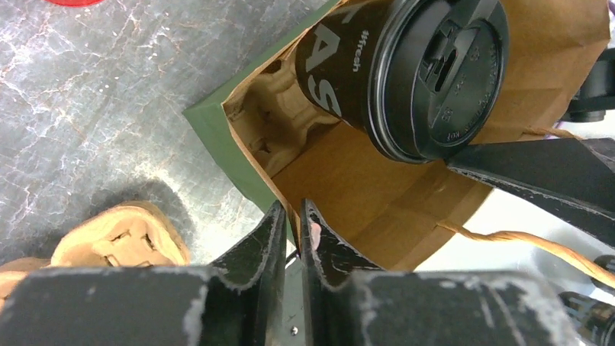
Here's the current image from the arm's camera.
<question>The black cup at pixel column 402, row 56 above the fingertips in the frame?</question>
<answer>Yes.</answer>
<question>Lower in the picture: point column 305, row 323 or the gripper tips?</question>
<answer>In the picture, point column 305, row 323 appears lower than the gripper tips.</answer>
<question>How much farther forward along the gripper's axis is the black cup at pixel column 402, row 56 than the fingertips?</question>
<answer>Estimated 4 cm.</answer>
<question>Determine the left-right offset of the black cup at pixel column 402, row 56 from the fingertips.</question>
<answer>It's 5 cm right.</answer>
